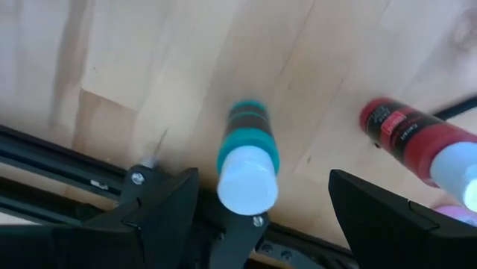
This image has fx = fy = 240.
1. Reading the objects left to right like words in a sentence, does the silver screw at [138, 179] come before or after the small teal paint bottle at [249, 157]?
Before.
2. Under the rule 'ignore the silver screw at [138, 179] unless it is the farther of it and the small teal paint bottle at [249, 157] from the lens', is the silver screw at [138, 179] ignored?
No.
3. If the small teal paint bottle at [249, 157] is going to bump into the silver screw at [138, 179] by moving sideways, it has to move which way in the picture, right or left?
Left.
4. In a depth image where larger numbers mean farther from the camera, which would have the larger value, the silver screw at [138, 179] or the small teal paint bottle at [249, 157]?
The silver screw.
